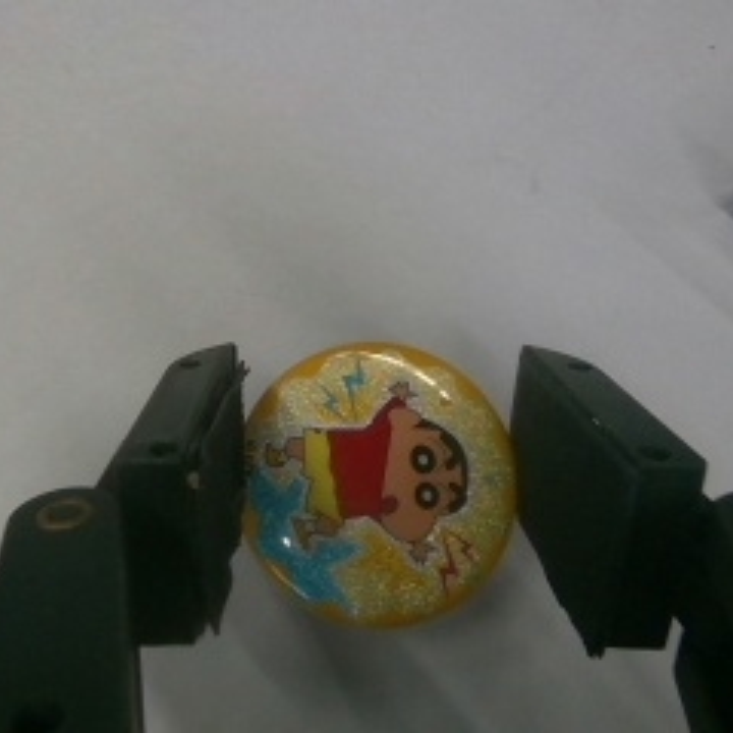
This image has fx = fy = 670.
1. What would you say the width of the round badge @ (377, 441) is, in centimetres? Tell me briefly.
Side to side, the width of the round badge @ (377, 441) is about 3.5 centimetres.
